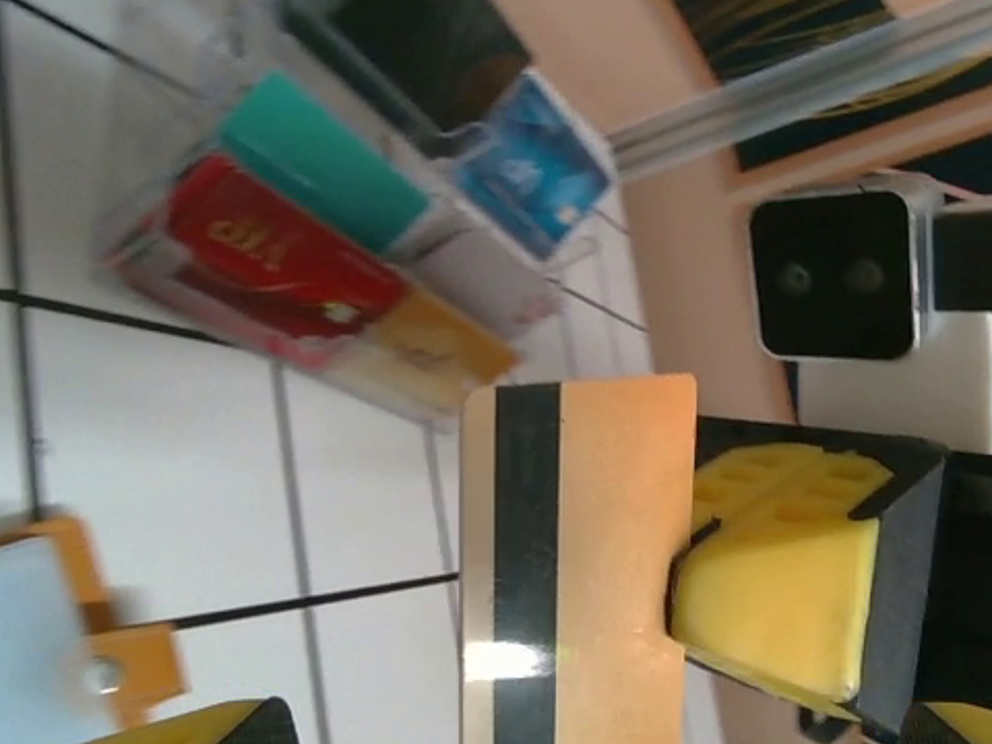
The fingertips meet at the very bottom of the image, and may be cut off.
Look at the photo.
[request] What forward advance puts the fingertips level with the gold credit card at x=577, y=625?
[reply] 3.0 centimetres.
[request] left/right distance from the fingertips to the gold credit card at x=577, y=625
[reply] Left: 0.3 centimetres.
